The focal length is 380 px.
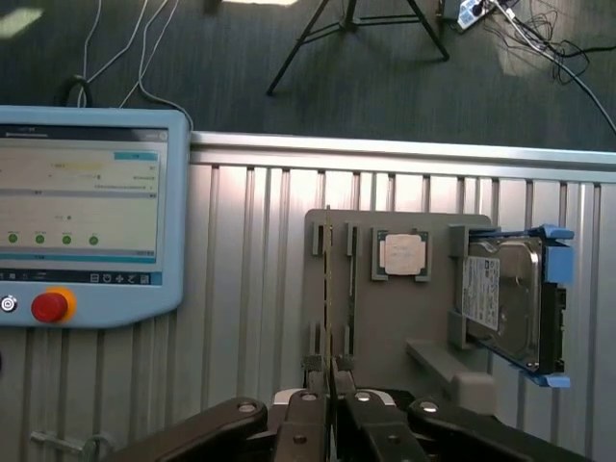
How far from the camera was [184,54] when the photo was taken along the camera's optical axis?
4.217ft

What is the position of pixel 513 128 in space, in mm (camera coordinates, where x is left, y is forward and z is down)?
(-698, 1270, -363)

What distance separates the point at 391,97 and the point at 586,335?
3.349ft

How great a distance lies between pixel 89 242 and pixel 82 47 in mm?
1241

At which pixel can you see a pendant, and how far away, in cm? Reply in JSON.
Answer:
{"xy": [88, 221], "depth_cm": 39.2}

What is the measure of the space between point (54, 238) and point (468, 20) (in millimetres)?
1406

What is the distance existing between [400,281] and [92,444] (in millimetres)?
386

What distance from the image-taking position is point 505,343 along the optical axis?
310 millimetres

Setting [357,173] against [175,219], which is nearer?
[175,219]

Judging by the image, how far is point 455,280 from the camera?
42.0 centimetres

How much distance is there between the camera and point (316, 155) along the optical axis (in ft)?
1.413

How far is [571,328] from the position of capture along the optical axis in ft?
1.409

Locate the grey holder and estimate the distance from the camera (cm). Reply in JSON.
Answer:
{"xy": [404, 318], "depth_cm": 41.8}

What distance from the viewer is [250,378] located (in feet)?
1.377

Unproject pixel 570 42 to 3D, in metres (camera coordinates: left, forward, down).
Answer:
(-0.917, 1.306, -0.673)

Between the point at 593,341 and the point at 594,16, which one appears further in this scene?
the point at 594,16

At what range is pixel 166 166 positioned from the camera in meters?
0.394

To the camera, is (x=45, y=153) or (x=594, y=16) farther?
(x=594, y=16)

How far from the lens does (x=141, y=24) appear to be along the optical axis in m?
1.299
